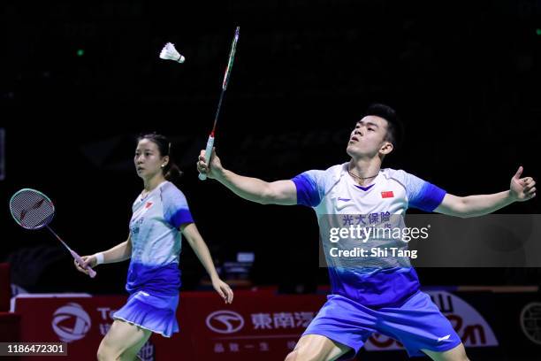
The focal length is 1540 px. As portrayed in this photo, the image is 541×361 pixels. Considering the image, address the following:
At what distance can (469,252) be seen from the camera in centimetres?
2261

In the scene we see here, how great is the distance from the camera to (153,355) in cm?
1315

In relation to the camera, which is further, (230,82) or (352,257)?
(230,82)

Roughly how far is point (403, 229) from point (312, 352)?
1.13 m

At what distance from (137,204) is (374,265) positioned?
2673 mm

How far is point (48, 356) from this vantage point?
12664mm

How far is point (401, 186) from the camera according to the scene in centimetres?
777

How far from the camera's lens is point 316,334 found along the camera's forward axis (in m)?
6.88

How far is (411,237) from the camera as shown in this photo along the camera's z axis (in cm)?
2070

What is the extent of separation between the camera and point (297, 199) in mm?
7445

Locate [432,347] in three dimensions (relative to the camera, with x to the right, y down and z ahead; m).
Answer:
(0.76, 0.78, 7.17)

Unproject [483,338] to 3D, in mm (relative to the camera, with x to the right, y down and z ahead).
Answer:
(1998, 1483, 14437)

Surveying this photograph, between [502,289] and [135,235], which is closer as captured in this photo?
[135,235]

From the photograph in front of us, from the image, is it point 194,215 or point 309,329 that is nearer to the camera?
point 309,329

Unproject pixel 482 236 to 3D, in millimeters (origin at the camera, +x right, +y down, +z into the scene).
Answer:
(3126, 829, 22687)

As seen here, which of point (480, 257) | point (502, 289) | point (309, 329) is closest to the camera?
point (309, 329)

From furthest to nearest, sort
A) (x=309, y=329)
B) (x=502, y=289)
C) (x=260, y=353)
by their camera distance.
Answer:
(x=502, y=289) → (x=260, y=353) → (x=309, y=329)

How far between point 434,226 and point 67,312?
1028 cm

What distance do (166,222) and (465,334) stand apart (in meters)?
5.72

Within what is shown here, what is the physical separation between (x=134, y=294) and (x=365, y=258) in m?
2.21

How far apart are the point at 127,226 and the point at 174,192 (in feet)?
49.8

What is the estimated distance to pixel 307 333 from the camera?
22.8 ft

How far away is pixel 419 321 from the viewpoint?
7160 mm
